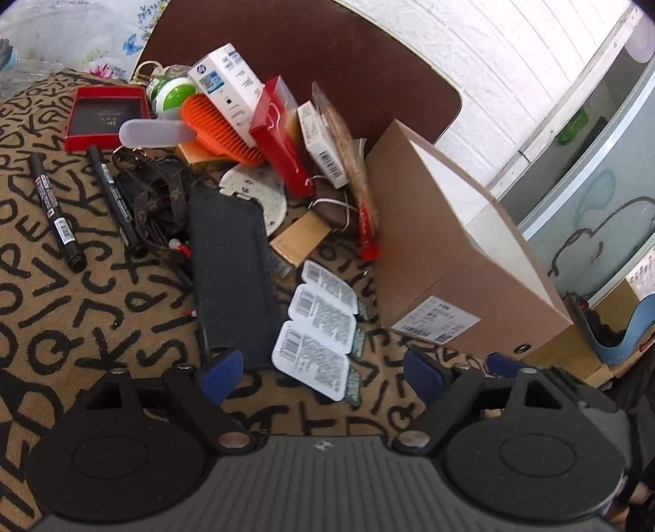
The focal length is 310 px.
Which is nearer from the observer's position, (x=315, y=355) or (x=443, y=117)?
(x=315, y=355)

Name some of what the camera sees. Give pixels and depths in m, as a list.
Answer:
- long dark flat case [233,274]: 0.186 m
- red box [282,135]: 0.263 m
- brown cardboard box [462,262]: 0.209 m

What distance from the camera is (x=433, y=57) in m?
0.373

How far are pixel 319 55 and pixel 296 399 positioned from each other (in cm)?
41.8

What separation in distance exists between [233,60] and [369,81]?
213 millimetres

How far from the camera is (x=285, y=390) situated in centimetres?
18.5

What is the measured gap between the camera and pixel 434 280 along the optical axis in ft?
0.749

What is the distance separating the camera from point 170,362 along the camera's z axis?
0.154 metres

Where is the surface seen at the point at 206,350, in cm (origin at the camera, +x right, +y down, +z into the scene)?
(-6.5, 4.0, 15.9)

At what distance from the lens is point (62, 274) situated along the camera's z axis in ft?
0.460

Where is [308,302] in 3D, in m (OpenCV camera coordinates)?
(-0.010, 0.016, 0.215)

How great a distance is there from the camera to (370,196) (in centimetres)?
28.5

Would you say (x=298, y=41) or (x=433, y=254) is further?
(x=298, y=41)

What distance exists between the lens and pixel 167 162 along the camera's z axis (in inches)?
9.22

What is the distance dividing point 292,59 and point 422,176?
10.05 inches

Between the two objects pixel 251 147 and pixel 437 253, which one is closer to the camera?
pixel 437 253

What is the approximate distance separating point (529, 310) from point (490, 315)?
0.051m

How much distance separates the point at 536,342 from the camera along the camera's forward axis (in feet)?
1.024
